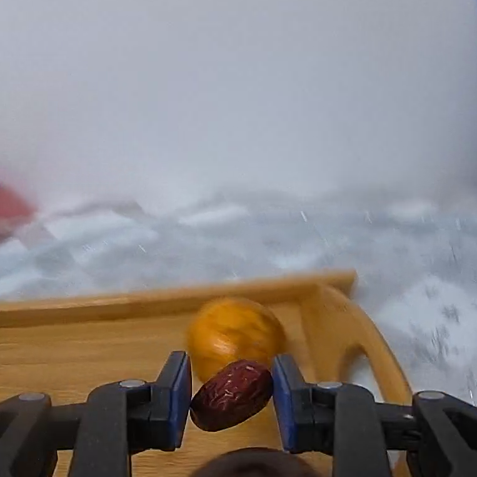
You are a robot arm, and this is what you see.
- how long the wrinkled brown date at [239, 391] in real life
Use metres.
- About 0.027 m.
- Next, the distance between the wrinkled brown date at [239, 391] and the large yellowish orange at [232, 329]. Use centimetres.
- About 10.5 cm.
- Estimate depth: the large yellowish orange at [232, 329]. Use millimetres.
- About 233 mm.
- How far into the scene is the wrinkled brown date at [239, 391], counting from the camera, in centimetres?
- About 12.7 cm.
